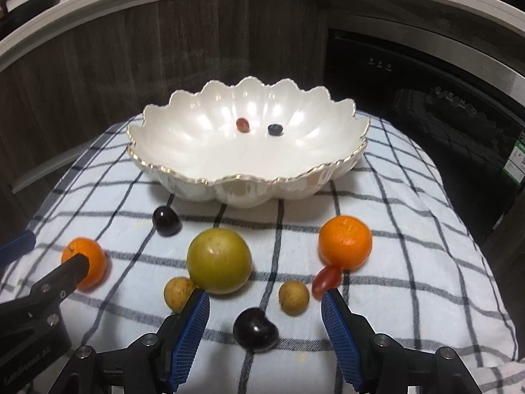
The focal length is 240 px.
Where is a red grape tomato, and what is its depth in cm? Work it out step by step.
Pixel: (327, 279)
Edge pixels: (312, 295), (338, 268)
Span in pixels = sqrt((338 - 312)**2 + (295 - 268)**2) = 37 px
True span ~ 2.8 cm
Depth = focal length * true span / span in pixels = 240 * 2.8 / 37 = 18.2 cm
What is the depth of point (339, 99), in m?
0.581
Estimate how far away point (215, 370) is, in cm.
13.6
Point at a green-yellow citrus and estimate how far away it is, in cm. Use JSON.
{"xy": [218, 261], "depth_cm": 15.2}
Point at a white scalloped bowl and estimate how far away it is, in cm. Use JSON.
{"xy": [192, 189], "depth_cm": 18.5}
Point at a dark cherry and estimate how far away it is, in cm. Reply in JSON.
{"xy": [255, 329], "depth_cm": 13.7}
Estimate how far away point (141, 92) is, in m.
0.455
